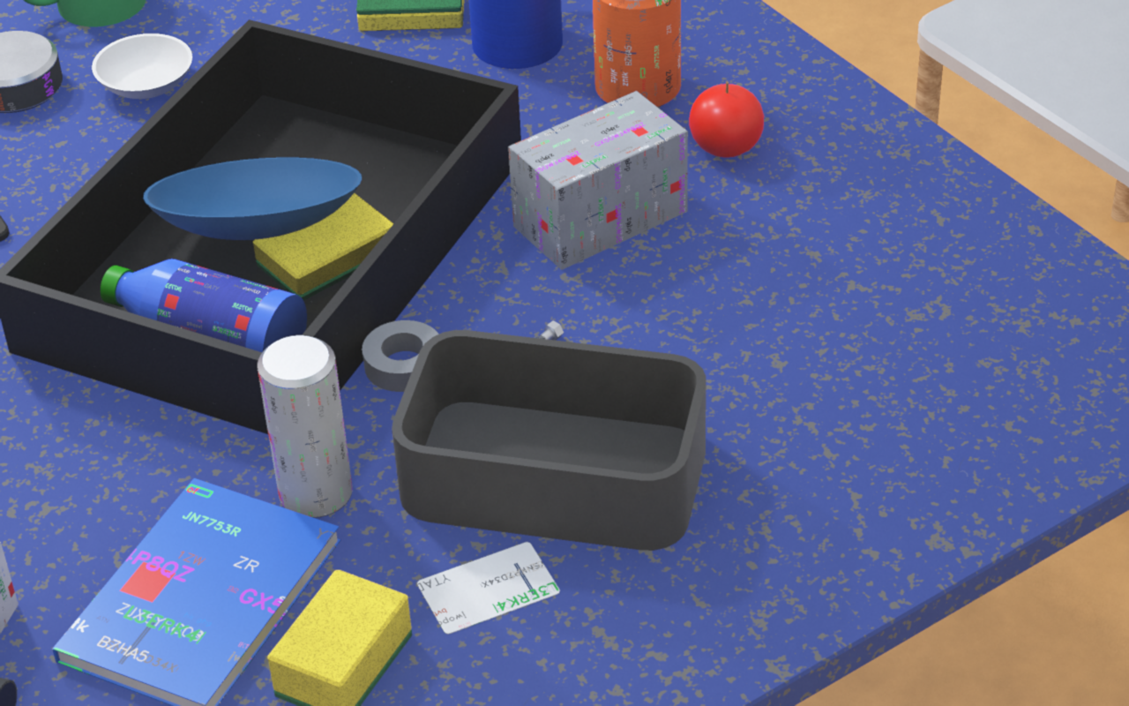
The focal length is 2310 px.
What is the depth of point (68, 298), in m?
1.726
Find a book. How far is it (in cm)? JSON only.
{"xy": [198, 597], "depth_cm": 157.8}
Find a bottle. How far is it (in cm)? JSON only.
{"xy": [207, 303], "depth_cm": 173.5}
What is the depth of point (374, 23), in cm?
210.6
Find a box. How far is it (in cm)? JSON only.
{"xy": [599, 179], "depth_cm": 181.4}
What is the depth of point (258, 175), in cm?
191.0
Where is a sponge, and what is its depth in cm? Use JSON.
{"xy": [340, 643], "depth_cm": 150.7}
